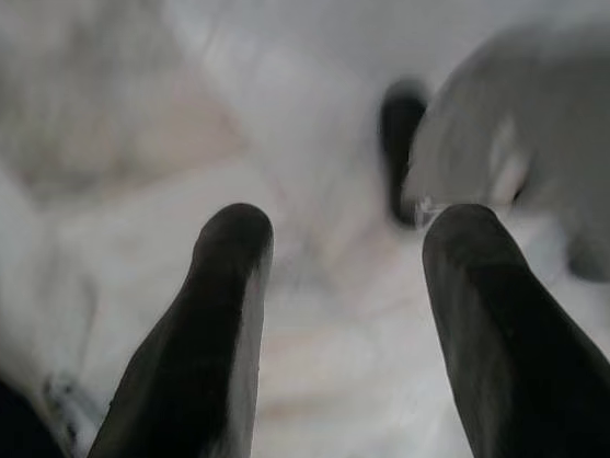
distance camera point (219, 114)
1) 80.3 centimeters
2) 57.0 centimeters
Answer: 2) 57.0 centimeters
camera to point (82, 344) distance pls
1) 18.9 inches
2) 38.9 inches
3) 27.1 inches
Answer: 3) 27.1 inches
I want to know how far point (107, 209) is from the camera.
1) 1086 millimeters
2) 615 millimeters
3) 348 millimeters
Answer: 2) 615 millimeters
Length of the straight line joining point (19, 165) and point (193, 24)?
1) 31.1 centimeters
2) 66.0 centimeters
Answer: 1) 31.1 centimeters
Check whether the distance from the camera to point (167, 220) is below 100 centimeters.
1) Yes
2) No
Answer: 1) Yes
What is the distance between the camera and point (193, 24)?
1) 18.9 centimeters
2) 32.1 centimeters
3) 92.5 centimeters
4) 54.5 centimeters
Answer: 4) 54.5 centimeters
